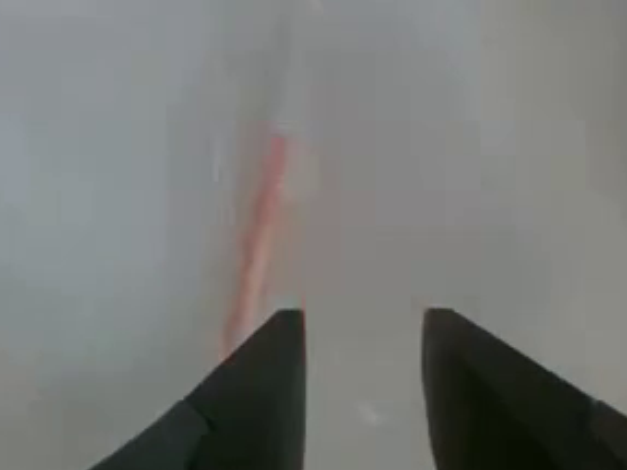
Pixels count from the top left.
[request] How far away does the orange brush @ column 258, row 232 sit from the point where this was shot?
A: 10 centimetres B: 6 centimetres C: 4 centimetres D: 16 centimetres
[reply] D
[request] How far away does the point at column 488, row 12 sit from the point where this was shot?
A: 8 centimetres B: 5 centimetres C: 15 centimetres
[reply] C
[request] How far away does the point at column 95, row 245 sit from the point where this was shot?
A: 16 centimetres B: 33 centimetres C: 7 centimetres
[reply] A
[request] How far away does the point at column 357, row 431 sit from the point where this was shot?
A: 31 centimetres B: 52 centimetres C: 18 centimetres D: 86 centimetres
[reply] C
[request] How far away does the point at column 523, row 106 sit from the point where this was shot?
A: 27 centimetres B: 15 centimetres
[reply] B
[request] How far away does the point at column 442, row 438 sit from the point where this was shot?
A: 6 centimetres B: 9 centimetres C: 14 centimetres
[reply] B
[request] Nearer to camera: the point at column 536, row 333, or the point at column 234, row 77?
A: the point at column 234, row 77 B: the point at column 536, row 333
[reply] A
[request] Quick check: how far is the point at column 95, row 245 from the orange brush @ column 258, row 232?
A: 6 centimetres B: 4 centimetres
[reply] B
